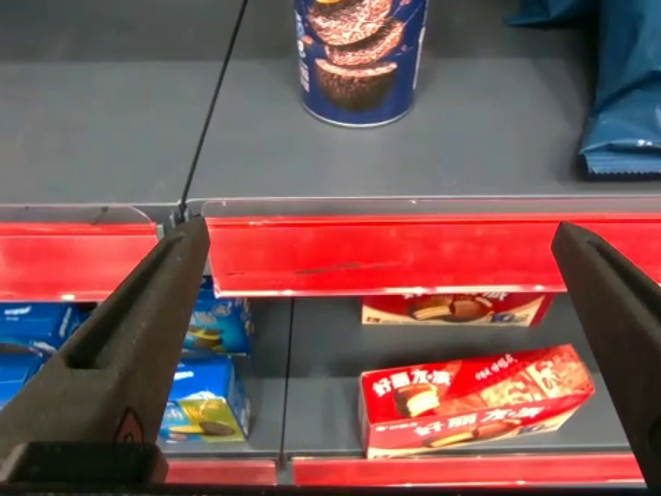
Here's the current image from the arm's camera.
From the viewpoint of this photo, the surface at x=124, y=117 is 0.247 meters away.
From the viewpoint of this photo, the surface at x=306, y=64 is 0.233 meters away.
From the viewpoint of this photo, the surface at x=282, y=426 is 0.558 meters away.
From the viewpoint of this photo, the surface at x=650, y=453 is 0.081 meters away.
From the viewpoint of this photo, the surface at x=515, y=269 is 0.215 meters away.
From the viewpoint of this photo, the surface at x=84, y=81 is 0.268 meters away.
